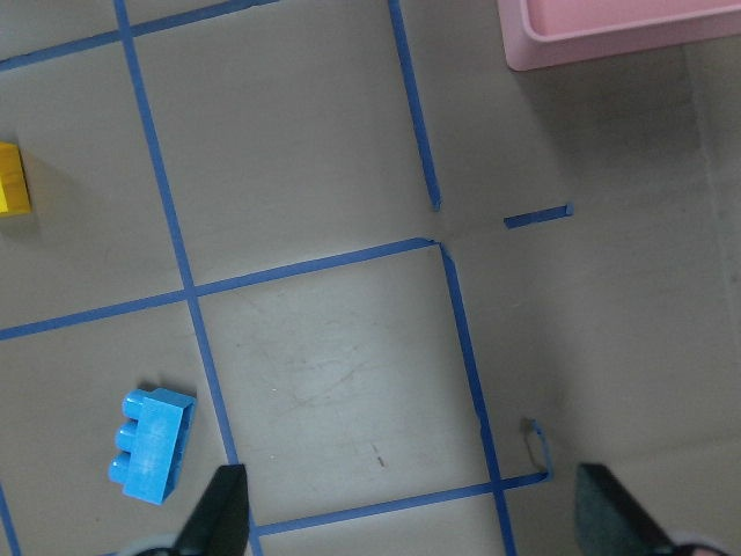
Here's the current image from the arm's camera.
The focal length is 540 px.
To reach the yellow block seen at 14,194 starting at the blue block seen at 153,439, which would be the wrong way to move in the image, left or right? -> right
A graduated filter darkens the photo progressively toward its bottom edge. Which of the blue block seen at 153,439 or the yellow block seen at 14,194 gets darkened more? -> the blue block
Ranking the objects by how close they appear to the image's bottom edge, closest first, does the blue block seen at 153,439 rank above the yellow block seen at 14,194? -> yes
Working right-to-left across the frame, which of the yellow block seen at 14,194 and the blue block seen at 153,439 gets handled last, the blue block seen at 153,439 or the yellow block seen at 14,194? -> the yellow block
